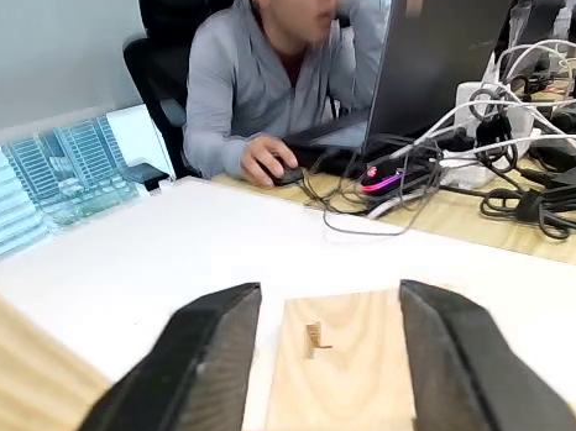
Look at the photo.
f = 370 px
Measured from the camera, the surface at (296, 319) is 29.1 centimetres away.
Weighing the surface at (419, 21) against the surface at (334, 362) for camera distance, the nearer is the surface at (334, 362).
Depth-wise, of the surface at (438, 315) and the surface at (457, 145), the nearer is the surface at (438, 315).
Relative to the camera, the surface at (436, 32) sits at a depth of 55.4 centimetres.
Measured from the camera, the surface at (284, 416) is 21.6 centimetres away.
